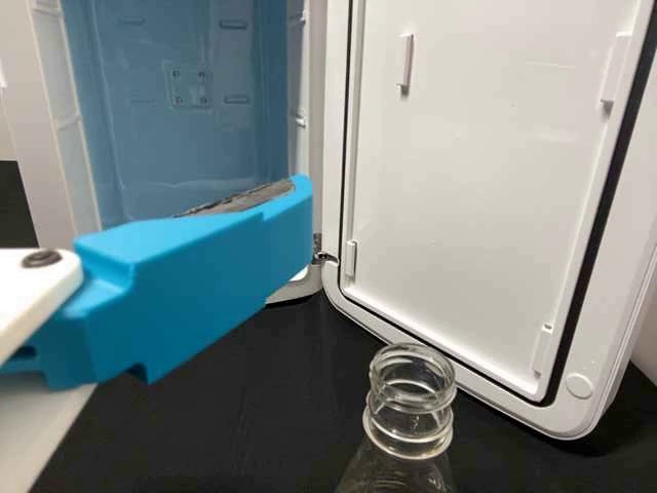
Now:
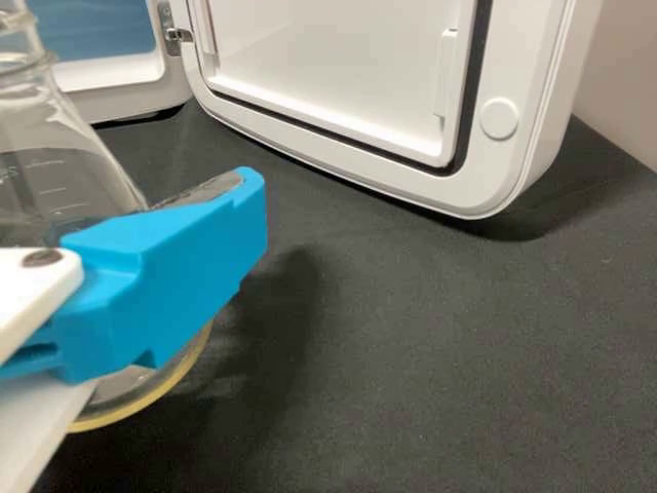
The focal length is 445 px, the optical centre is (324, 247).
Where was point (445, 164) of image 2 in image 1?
[538, 400]
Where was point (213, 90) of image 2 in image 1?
[345, 296]
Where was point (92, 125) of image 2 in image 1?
hidden
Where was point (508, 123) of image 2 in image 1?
[586, 390]
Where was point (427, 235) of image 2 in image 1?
[524, 446]
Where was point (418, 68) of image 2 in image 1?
[521, 338]
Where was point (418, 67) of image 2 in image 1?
[521, 338]
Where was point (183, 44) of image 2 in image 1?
[327, 262]
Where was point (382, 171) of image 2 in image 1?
[488, 390]
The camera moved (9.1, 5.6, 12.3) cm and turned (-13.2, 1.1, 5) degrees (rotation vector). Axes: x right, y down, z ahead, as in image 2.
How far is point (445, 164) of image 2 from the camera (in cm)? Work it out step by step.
In image 1: (538, 400)
Lens distortion: small
Corrected for the turn = (538, 400) rotated by (13.2, -1.1, -5) degrees = (526, 274)
Parallax in y = 274 - 164 = 110 px
Pixels from centre = 274 - 247 = 27 px
Depth = (focal length * move down - pixels from centre * move ahead) / parallax = (445 * 5.6 - 27 * 12.3) / 110 = (2492 - 332.1) / 110 = 2159.9 / 110 = 19.6 cm
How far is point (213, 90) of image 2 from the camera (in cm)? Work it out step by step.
In image 1: (345, 296)
Lens distortion: small
Corrected for the turn = (345, 296) rotated by (13.2, -1.1, -5) degrees = (336, 191)
Parallax in x = 336 - 213 = 123 px
Pixels from centre = 336 - 324 = 12 px
Depth = (focal length * move right - pixels from centre * move ahead) / parallax = (445 * 9.1 - 12 * 12.3) / 123 = (4049.5 - 147.6) / 123 = 3901.9 / 123 = 31.7 cm
